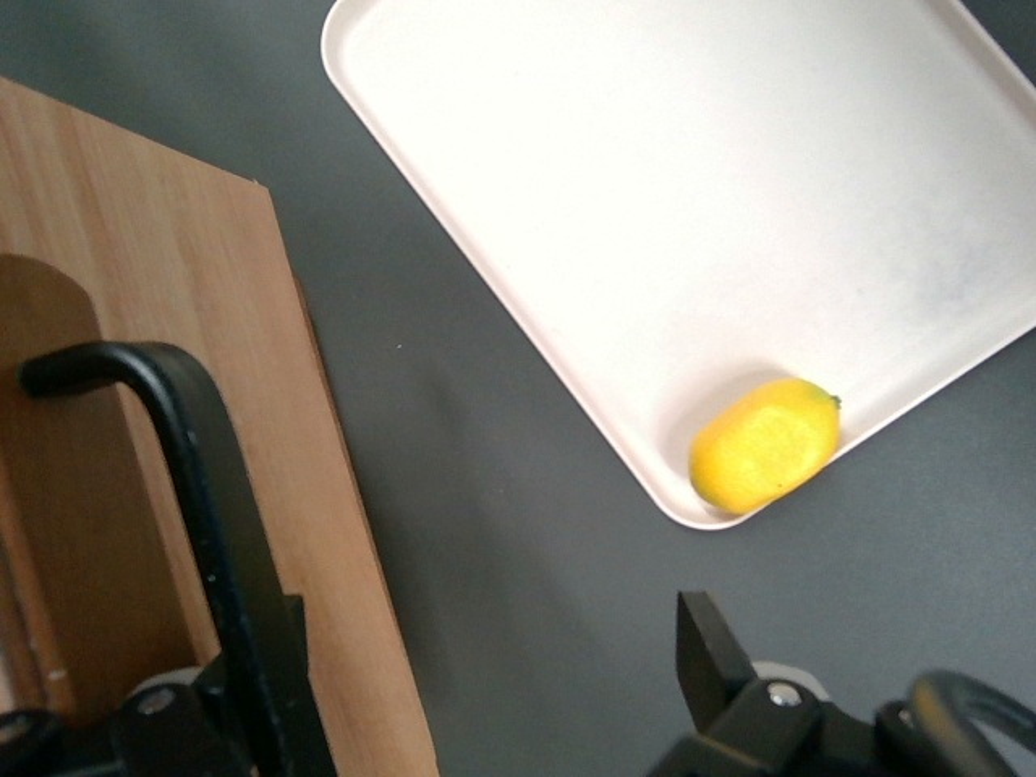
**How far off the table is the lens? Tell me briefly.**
It's 0.364 m up.

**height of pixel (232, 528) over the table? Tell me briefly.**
Its height is 0.272 m.

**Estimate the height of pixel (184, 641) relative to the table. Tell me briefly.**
Its height is 0.254 m.

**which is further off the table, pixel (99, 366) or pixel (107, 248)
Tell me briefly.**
Pixel (99, 366) is higher.

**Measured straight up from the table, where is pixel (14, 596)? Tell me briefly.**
Its height is 0.283 m.

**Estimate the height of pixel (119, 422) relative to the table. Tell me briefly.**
It's 0.252 m up.

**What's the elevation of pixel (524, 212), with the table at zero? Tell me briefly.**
It's 0.000 m up.

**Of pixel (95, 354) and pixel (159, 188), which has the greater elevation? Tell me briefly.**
Pixel (95, 354) is higher.

